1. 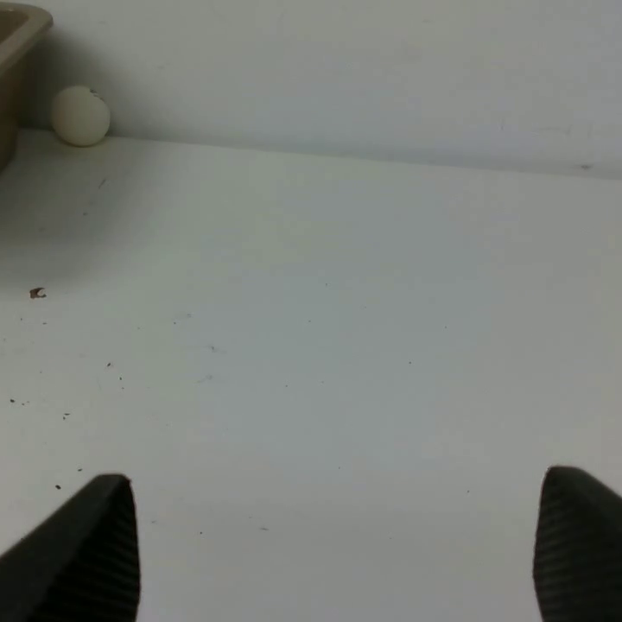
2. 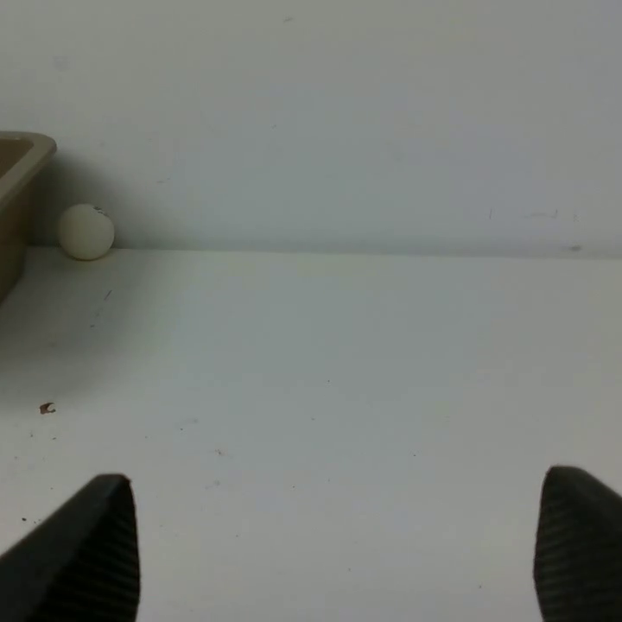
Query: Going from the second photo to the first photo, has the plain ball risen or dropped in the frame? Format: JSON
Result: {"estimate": "risen"}
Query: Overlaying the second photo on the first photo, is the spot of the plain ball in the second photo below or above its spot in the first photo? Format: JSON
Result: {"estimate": "below"}
